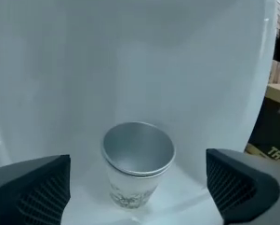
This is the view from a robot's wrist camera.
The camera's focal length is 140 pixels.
1. Checking: how far is the spot at (25,55) from my camera right now?
About 16.7 centimetres
2. Checking: how far is the spot at (48,64) from my camera right now?
About 18.7 centimetres
3. Checking: how far is the spot at (165,59) from my camera right now?
About 24.2 centimetres
4. Checking: how far is the spot at (190,60) from my camera right now?
About 24.5 centimetres
5. Checking: how far is the spot at (58,22) from my camera right now?
About 16.4 centimetres
6. Checking: how far is the spot at (262,119) from my camera right now?
About 36.3 centimetres
7. From where this photo was taken, how far away is the spot at (160,213)?
About 27.0 centimetres
